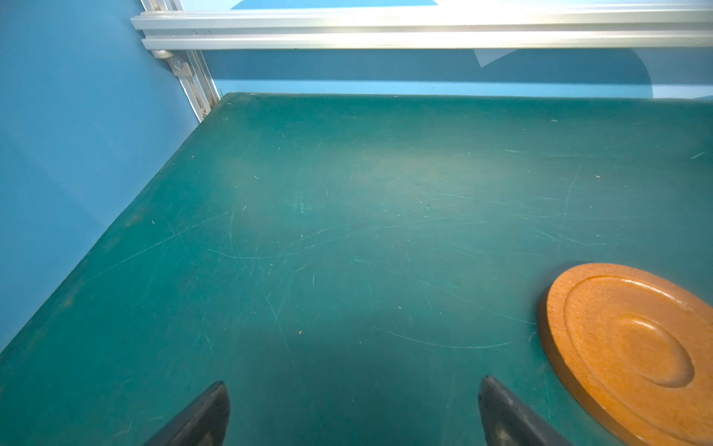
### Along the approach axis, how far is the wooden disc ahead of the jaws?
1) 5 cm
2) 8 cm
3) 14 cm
1) 5 cm

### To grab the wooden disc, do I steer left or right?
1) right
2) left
1) right

